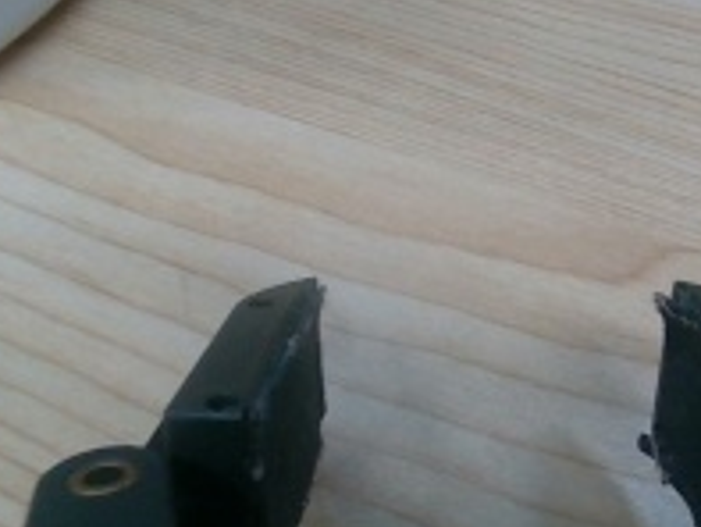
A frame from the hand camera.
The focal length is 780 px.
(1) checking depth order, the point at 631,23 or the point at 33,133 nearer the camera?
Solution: The point at 33,133
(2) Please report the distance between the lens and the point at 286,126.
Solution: 15.1 cm
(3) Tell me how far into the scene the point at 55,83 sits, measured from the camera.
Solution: 15.7 cm
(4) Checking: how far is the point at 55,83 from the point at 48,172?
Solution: 2.3 cm
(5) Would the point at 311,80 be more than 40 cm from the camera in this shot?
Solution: Nope
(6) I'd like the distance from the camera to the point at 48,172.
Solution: 14.4 cm
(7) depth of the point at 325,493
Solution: 11.0 cm
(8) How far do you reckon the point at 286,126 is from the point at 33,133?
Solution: 4.6 cm
